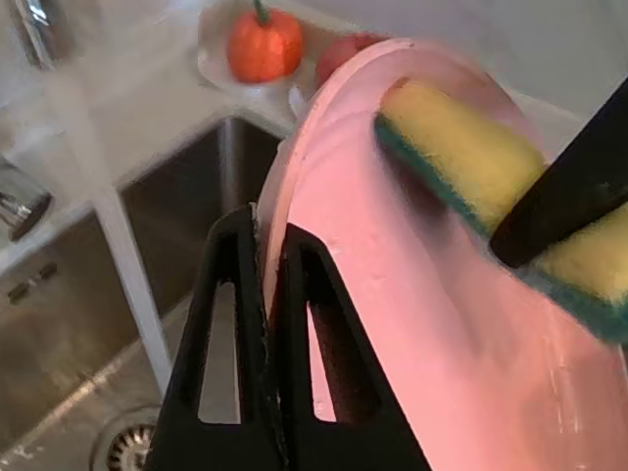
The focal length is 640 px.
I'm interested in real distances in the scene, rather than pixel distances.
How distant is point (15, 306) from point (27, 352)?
0.200 feet

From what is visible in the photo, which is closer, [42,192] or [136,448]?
[42,192]

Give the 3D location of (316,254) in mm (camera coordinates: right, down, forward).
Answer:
(0, 3, 119)

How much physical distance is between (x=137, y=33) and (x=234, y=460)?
61.5cm

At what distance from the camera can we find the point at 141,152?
58.2cm

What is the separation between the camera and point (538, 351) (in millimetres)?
242

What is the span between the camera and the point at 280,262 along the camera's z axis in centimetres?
11.8

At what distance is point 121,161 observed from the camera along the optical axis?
0.571m

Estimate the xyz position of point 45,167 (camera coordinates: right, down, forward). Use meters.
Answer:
(-0.240, -0.061, 0.548)

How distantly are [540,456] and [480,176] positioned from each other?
10.5 cm

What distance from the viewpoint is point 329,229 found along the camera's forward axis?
171 mm

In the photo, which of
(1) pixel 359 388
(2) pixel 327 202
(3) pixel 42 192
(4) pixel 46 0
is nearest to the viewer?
(1) pixel 359 388

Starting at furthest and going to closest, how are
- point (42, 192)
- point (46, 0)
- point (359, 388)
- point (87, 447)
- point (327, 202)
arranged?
point (87, 447)
point (42, 192)
point (46, 0)
point (327, 202)
point (359, 388)

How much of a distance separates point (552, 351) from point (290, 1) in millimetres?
528

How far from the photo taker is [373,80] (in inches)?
7.07

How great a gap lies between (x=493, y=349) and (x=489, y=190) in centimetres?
6.4

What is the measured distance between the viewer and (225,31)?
704mm

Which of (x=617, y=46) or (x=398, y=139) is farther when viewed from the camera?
(x=617, y=46)

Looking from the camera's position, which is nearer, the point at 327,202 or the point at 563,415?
the point at 327,202

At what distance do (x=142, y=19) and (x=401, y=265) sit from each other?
1.713 ft

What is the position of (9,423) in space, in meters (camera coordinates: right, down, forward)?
(-0.292, 0.182, 0.573)

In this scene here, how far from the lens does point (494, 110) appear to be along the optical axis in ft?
0.707

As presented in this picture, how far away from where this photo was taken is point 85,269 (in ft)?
1.860
